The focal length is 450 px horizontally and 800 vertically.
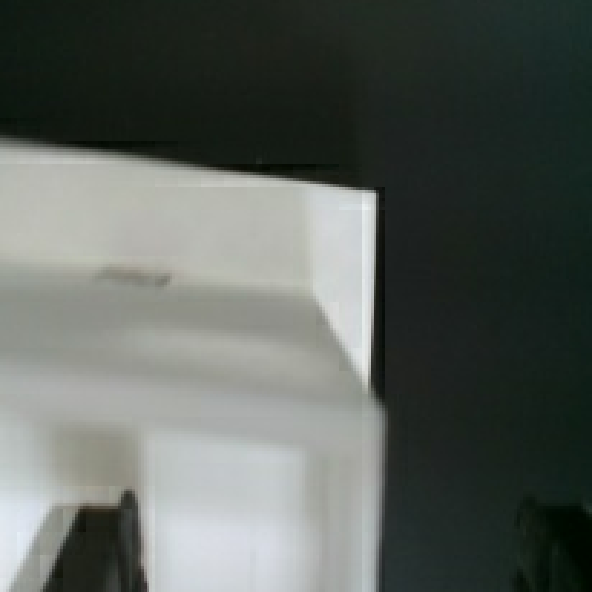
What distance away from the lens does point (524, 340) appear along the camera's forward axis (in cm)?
18.7

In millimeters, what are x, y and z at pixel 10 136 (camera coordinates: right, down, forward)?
(-107, -34, 171)

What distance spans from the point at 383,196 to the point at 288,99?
0.142 ft

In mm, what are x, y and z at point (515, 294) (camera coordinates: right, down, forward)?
(90, 0, 186)

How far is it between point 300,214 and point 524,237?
0.322 feet

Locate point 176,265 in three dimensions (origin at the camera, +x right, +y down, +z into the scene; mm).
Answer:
(-39, -6, 148)

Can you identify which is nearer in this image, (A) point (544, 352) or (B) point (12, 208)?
(B) point (12, 208)

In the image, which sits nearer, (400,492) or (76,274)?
(76,274)

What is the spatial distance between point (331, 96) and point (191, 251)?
0.220 feet

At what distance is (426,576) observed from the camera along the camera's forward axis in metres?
0.190

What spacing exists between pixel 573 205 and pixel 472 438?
6.7 centimetres

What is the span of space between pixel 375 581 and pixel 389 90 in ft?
0.368

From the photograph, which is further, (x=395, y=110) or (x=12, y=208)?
(x=395, y=110)

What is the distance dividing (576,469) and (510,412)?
1.29 inches

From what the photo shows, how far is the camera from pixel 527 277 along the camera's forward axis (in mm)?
186

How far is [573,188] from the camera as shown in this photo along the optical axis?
7.28 inches

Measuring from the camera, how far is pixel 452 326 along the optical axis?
0.185m

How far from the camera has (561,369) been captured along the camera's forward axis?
0.189 m

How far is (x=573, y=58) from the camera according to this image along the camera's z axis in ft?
0.597

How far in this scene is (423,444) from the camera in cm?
18.7

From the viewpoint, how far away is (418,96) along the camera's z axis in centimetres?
17.9
